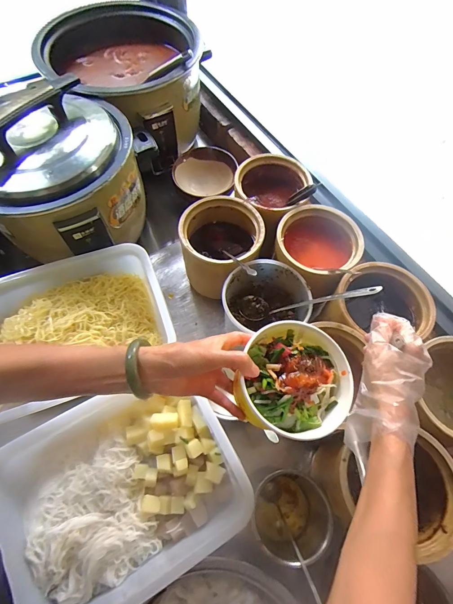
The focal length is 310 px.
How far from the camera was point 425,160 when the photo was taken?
6.952ft

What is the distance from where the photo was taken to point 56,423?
480mm

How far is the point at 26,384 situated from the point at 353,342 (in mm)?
457

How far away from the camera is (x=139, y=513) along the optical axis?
485 millimetres

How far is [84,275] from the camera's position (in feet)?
2.116

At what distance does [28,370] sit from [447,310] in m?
0.740

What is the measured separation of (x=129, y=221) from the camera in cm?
66.3

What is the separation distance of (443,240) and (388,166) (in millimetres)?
660

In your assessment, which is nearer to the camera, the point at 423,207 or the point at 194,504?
the point at 194,504

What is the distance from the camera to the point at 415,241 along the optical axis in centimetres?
226.5

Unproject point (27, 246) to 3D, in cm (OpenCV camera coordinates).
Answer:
(-38.9, -10.8, 60.6)

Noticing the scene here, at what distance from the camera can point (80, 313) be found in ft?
1.950

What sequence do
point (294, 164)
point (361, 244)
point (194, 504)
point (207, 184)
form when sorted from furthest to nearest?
point (207, 184) → point (294, 164) → point (361, 244) → point (194, 504)

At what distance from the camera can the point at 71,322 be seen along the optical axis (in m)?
0.571

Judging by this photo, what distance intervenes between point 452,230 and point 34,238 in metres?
2.532

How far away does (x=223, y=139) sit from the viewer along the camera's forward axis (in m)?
0.986

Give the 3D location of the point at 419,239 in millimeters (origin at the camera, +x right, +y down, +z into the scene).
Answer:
(1399, -456, 2256)

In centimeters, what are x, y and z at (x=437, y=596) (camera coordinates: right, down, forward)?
(31.3, 43.6, 45.9)

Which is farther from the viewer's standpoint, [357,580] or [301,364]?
[301,364]

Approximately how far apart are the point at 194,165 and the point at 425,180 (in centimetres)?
201.9

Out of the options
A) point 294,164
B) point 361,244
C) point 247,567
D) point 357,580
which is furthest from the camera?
point 294,164

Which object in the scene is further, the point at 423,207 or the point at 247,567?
the point at 423,207

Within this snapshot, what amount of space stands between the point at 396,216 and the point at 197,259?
86.40 inches
